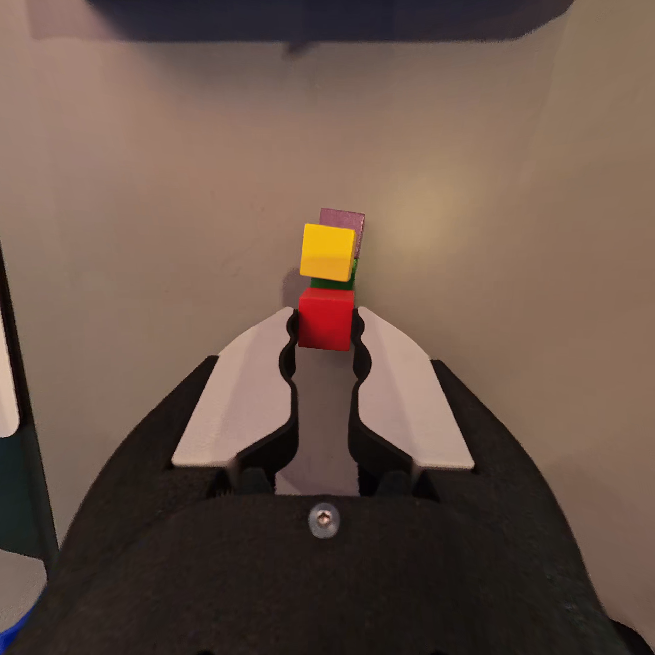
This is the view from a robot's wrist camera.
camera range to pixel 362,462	75 mm
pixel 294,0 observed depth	153 mm
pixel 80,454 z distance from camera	261 mm
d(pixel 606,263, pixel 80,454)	442 mm
